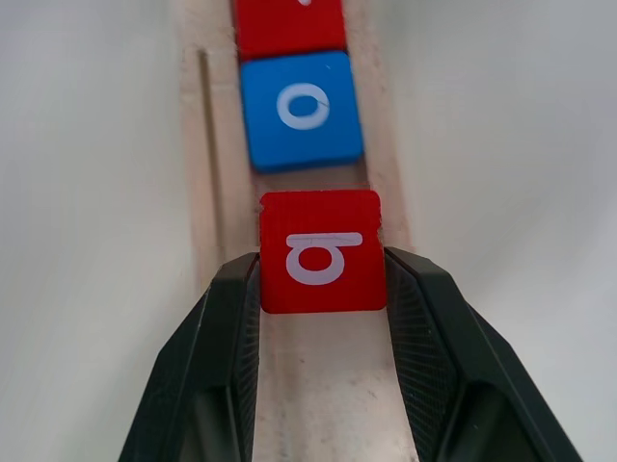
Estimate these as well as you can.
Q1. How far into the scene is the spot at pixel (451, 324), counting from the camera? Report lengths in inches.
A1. 2.5 in

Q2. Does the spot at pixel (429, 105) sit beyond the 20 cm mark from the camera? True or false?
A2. False

